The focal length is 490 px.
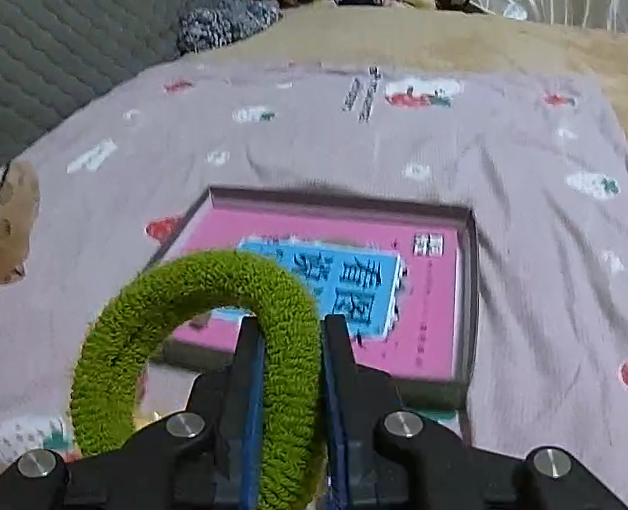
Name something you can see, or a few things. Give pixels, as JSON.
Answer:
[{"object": "fuzzy green ring", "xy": [112, 365]}]

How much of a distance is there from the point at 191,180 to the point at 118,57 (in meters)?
0.641

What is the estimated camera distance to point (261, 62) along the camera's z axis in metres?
1.002

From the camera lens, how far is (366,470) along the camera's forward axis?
0.071 meters

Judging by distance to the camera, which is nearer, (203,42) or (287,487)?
(287,487)

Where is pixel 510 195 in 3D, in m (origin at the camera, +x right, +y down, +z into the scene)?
(0.233, -0.066, 0.537)

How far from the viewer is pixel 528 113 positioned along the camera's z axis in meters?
0.719

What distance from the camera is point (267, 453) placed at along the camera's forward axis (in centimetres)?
9.1

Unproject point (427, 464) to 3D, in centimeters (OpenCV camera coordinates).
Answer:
(1.7, 3.2, 6.8)

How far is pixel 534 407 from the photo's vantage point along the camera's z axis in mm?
324

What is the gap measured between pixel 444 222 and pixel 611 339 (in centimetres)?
21.7

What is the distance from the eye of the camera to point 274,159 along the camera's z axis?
63.2 cm

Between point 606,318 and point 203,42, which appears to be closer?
point 606,318

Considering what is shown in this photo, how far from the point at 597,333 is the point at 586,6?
2480mm

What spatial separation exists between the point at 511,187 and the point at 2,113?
858 mm

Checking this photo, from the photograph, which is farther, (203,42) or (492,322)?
(203,42)

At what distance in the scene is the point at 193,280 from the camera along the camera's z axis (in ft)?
0.399

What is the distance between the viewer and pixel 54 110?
0.864 meters
